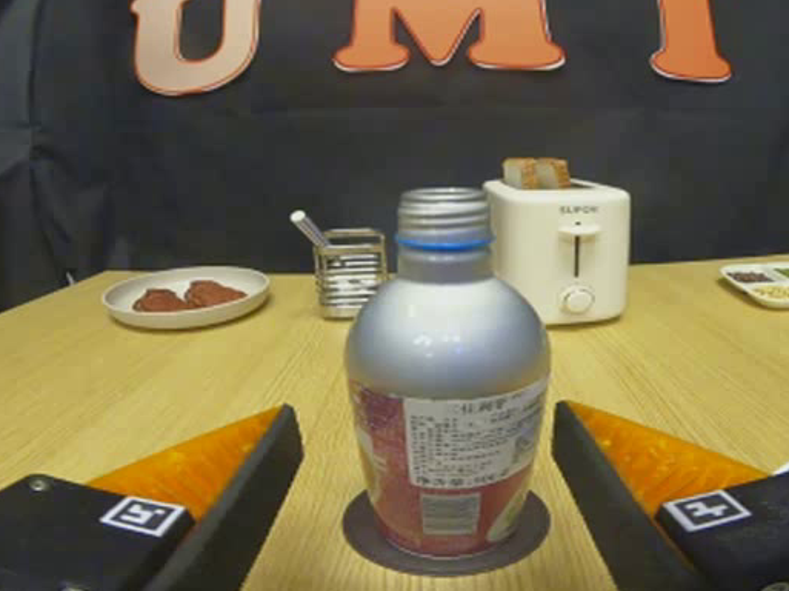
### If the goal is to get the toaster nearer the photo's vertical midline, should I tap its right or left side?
Right.

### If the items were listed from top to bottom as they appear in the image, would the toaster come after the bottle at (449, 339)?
No.

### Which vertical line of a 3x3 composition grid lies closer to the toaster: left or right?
Right.

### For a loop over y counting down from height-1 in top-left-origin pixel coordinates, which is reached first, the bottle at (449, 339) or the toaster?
The bottle.

